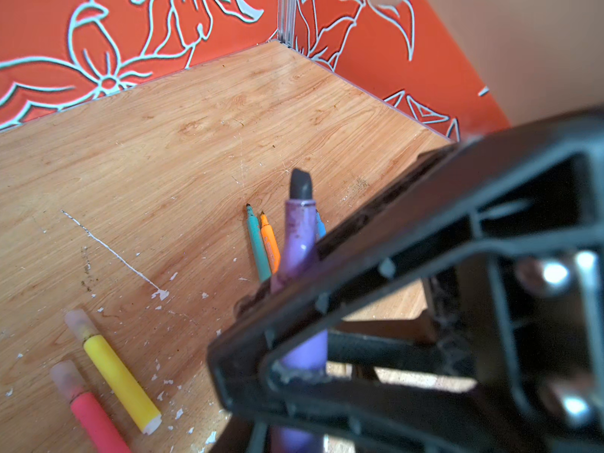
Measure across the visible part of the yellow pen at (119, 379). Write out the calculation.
Real size ≈ 13.5 cm
Edge pixels: (69, 312), (156, 429)
Size in pixels = √((156 - 69)² + (429 - 312)²) = 146 px
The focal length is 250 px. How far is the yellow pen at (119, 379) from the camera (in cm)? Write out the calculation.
Depth = focal length · real size / size in pixels = 250 · 13.5 / 146 = 23.1 cm
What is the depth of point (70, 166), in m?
0.355
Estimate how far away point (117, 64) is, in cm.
46.6
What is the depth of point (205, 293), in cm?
28.5
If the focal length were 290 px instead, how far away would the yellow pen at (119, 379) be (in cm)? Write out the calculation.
Depth = focal length · real size / size in pixels = 290 · 13.5 / 146 = 26.8 cm
